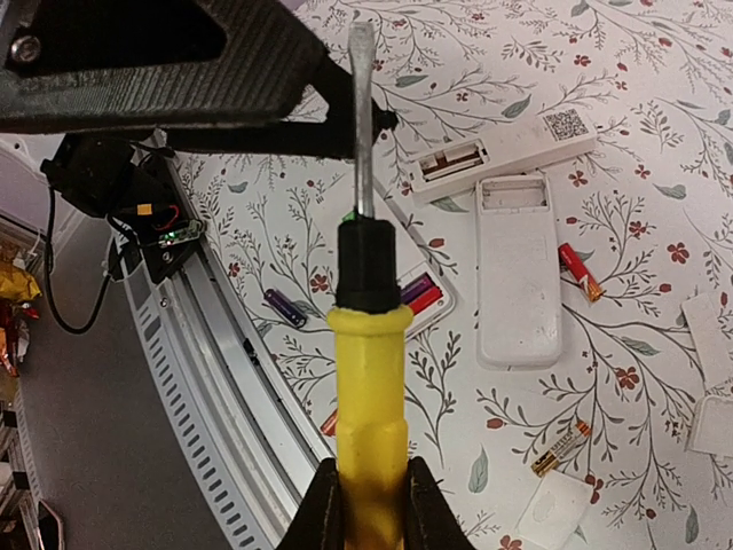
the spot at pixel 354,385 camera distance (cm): 7.9
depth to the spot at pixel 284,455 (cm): 26.8
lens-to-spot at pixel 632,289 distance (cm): 21.9
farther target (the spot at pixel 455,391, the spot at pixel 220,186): spot at pixel 220,186
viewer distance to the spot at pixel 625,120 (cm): 25.6
